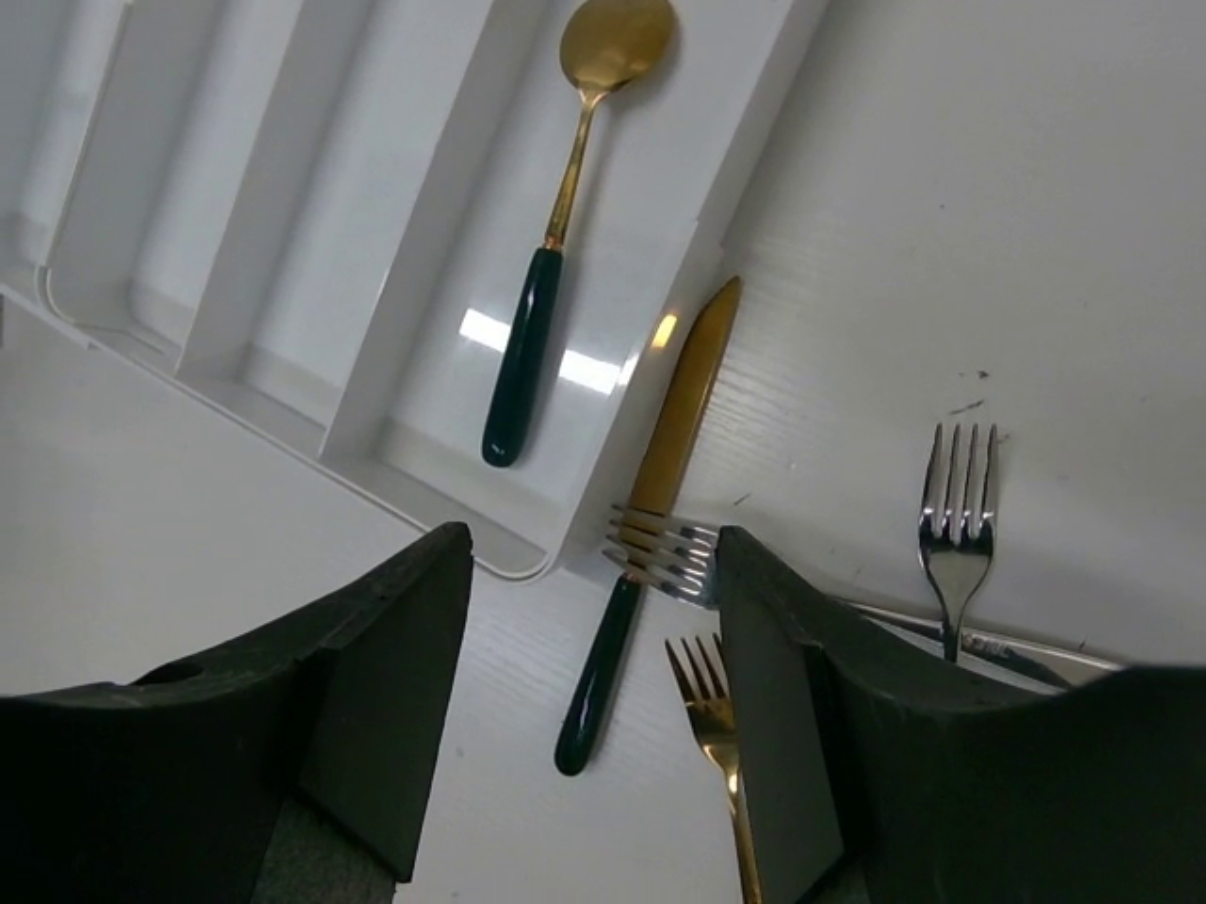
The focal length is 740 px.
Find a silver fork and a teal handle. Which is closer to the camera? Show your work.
Silver fork: at (956, 526), depth ≈ 24.0 cm
Teal handle: at (517, 387), depth ≈ 27.4 cm
Compare the depths: 24.0 < 27.4
Closer: silver fork
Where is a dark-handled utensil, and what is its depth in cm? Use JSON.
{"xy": [664, 466], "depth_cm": 27.1}
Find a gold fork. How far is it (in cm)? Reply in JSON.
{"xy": [709, 707], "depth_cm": 26.8}
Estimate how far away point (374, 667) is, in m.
0.09
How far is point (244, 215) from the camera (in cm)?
29.7
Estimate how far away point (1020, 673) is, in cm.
23.4
